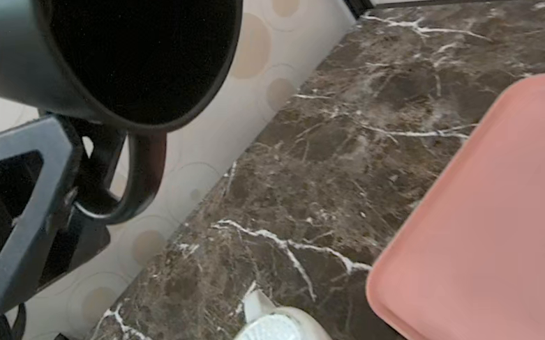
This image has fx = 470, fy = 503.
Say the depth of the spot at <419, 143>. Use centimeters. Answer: approx. 52.9 cm
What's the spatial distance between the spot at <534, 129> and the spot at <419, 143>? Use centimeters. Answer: approx. 11.3 cm
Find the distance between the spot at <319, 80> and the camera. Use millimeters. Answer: approx. 746 mm
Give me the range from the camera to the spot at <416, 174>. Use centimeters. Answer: approx. 50.2 cm
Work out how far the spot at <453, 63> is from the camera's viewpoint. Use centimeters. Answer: approx. 57.8 cm
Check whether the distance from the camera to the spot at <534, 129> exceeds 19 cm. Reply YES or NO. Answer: YES
